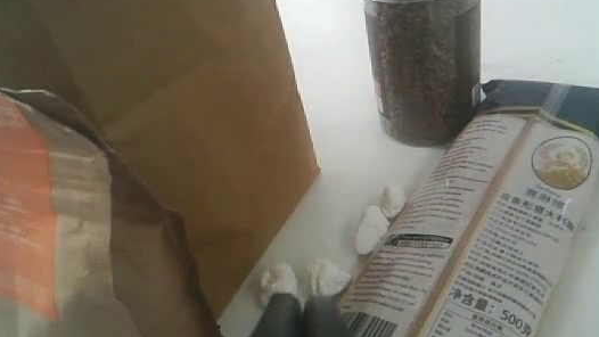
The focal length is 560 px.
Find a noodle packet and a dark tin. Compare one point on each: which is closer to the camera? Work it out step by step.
Noodle packet: at (479, 256), depth ~ 27.8 cm
Dark tin: at (419, 42), depth ~ 35.1 cm
Depths: 27.8 < 35.1
Closer to the camera: noodle packet
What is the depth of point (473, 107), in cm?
38.9
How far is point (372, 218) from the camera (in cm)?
33.4
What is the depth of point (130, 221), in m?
0.199
